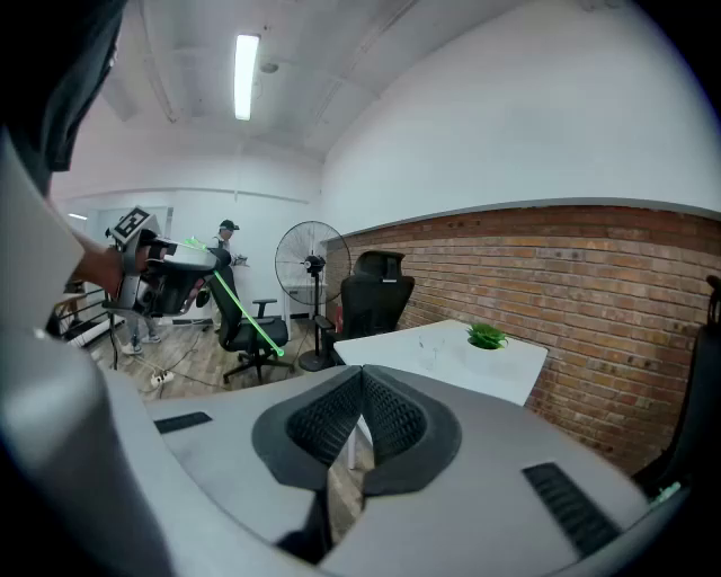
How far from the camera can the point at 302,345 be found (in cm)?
215.8

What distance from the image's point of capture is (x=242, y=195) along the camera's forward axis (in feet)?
8.08

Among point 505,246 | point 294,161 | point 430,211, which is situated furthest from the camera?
point 294,161

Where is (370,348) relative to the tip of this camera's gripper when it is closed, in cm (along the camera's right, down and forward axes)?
(4.2, 21.0, 54.9)

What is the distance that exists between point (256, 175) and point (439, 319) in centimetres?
360.0

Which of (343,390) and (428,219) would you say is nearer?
(343,390)

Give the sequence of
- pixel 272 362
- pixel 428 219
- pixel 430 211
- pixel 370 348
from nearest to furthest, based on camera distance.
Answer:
pixel 370 348 → pixel 430 211 → pixel 428 219 → pixel 272 362

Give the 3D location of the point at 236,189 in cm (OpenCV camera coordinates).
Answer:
(-220.3, -163.7, 238.5)

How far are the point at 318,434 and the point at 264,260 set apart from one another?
3.24 metres

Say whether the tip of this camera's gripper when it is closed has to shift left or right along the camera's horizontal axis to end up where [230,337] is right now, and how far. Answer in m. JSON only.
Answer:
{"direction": "left", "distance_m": 1.053}

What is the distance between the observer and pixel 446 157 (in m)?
0.90

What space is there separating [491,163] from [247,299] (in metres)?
3.49

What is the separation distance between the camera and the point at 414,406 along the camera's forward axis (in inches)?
2.53

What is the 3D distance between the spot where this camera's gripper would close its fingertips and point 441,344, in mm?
485

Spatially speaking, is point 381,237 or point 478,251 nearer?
point 478,251

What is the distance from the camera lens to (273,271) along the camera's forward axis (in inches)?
113.46

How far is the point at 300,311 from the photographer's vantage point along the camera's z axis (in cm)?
308.4

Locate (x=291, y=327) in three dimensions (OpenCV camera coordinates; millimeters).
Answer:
(-1180, 749, 2705)

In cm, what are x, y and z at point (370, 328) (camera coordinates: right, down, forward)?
(5.9, 31.0, 113.7)

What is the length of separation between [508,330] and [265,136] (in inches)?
171.53

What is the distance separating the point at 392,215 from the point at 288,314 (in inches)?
74.30

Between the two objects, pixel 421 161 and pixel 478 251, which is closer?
pixel 478 251

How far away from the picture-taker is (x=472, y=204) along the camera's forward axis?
2.645 ft

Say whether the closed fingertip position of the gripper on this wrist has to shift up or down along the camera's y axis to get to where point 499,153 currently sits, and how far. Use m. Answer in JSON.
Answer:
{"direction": "up", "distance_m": 0.735}

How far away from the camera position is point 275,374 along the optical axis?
1483 millimetres

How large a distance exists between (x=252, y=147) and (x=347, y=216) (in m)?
2.53

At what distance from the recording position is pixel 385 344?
0.70 meters
